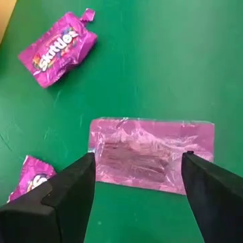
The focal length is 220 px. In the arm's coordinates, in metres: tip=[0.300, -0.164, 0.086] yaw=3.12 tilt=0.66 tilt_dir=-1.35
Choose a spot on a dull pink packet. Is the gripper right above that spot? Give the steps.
Dull pink packet: at (152, 154)
Where the gripper would land: (149, 173)
Error right in the image ≈ 0.004 m
Error up in the image ≈ 0.016 m
Image right, in the arm's axes = (cos(yaw), sin(yaw)) = (cos(3.12), sin(3.12)) = (-1.000, 0.022)
Image up, in the arm's axes = (-sin(yaw), cos(yaw)) = (-0.022, -1.000)
Move = error right × image right + error up × image up = 0.004 × (-1.000, 0.022) + 0.016 × (-0.022, -1.000) = (-0.004, -0.016) m
Target = tip + move = (0.300, -0.164) + (-0.004, -0.016) = (0.296, -0.180) m
Length of the move = √((-0.004)² + (-0.016)²) = 0.016 m
Lined up (within 0.02 m)? 0.016 < 0.02, so yes
